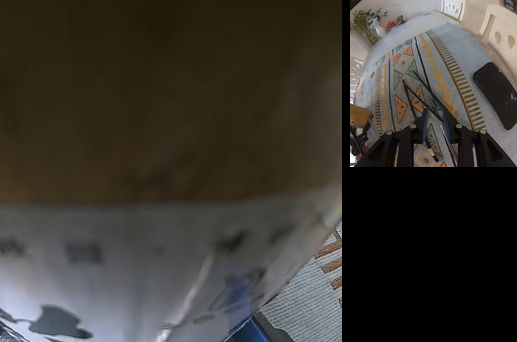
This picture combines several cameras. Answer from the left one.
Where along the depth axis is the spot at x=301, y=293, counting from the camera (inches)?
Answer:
11.6 inches
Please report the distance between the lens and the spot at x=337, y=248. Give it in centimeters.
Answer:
35.4 centimeters
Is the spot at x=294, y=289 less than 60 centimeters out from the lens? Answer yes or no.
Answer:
yes
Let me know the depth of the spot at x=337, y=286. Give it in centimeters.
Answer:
30.9 centimeters
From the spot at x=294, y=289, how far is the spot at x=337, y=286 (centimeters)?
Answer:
8.0 centimeters
